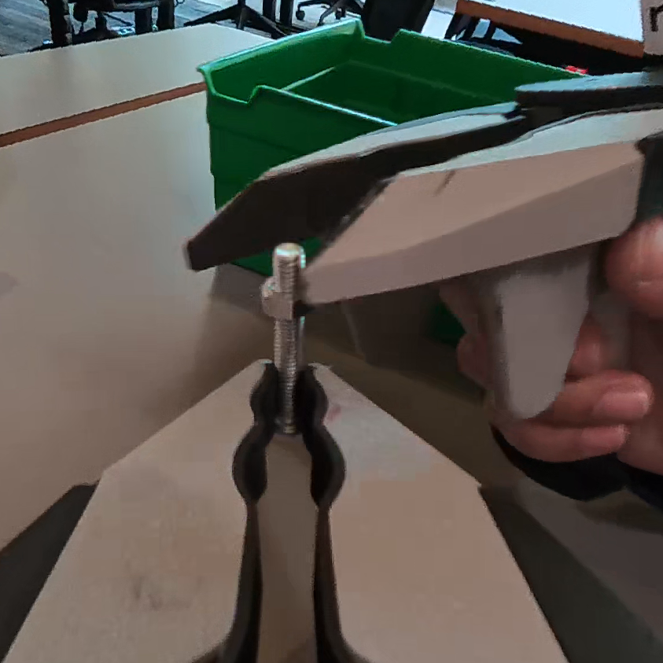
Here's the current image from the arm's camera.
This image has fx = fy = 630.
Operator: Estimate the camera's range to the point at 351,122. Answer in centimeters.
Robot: The depth is 30.3 cm.
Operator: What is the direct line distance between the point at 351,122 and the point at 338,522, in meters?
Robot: Approximately 0.247 m.
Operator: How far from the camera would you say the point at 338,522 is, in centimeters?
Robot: 8.6 cm, roughly.
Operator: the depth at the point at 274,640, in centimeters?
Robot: Maybe 18.8 cm.
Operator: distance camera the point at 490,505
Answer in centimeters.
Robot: Maybe 9.1 cm.
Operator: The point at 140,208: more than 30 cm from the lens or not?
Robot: yep
